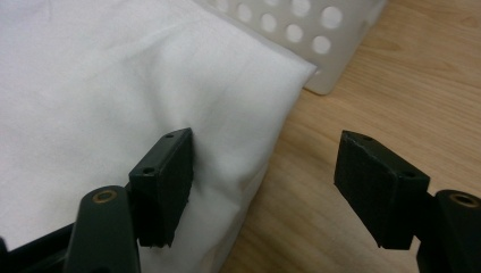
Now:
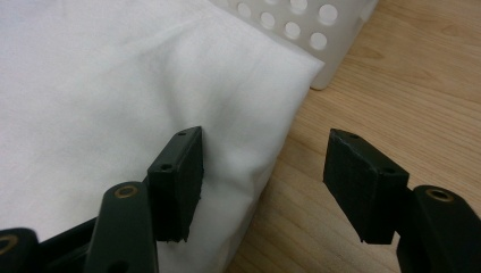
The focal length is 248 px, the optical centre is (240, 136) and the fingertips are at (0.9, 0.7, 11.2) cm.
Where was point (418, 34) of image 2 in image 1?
[436, 26]
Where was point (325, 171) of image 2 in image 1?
[336, 173]
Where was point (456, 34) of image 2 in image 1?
[476, 25]
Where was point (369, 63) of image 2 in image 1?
[386, 54]
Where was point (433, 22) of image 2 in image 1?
[452, 13]
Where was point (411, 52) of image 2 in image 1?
[429, 44]
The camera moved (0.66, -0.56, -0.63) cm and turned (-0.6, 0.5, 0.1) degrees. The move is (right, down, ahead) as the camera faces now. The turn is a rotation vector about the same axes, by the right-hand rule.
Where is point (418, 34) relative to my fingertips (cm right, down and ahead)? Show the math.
In image 1: (436, 26)
Lens distortion: small
Without the rotation = (436, 26) rotated by (0.6, -0.5, -0.1) degrees = (433, 23)
Disparity in x = 433 − 418 = 15 px
Pixels from centre = 433 − 240 = 193 px
Depth = (focal length × move right − pixels from centre × move ahead) ÷ disparity = (248 × 0.66 − 193 × (-0.63)) ÷ 15 = (163.68 − (-121.59)) ÷ 15 = 285.27 ÷ 15 = 19.0 cm
Right of the camera ≈ 13.8 cm
Down from the camera ≈ -7.9 cm
Offset = (right, down, depth) − fingertips = (13.8, -7.9, 19.0) − (0.9, 0.7, 11.2) = (12.9, -8.6, 7.8) cm
Between the fingers? no
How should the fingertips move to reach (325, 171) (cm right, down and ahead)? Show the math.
In image 1: (336, 173)
Lens distortion: small
Without the rotation = (336, 173) rotated by (0.6, -0.5, -0.1) degrees = (333, 170)
Disparity in x = 333 − 325 = 8 px, too small to triangulate
Depth ≈ 10.2 cm
Right of the camera = (x − centre x) × depth ÷ focal length = (325 − 240) × 10.2 ÷ 248 = 3.5 cm
Down from the camera = (y − centre y) × depth ÷ focal length = (171 − 136) × 10.2 ÷ 248 = 1.4 cm
Offset = (right, down, depth) − fingertips = (3.5, 1.4, 10.2) − (0.9, 0.7, 11.2) = (2.6, 0.7, -1.0) cm
Between the fingers? maybe
